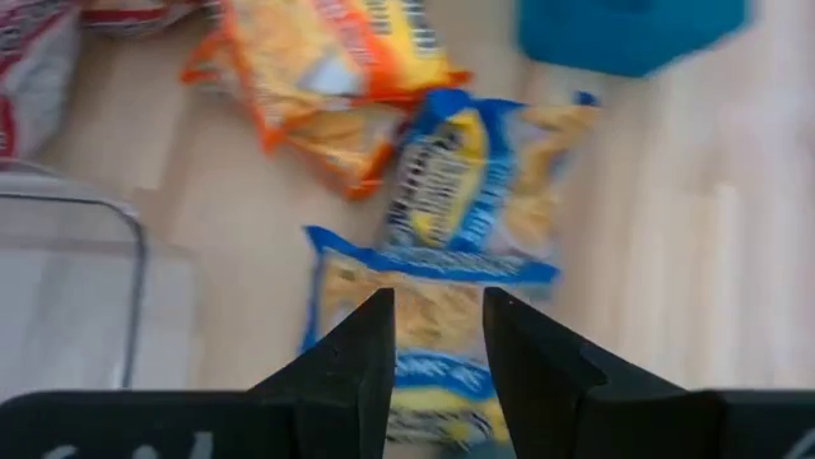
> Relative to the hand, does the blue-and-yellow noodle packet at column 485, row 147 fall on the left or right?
right
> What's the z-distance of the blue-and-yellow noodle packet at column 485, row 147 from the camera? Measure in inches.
~9.1 inches
